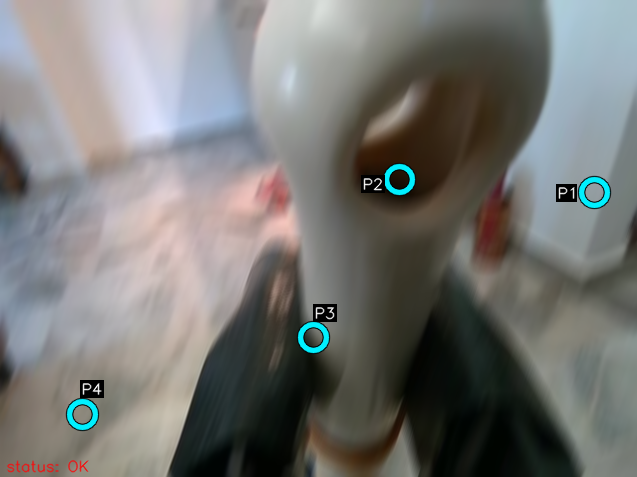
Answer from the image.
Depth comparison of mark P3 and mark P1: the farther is mark P1.
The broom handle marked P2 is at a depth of 0.064 m.
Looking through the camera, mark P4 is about 1.028 m away.
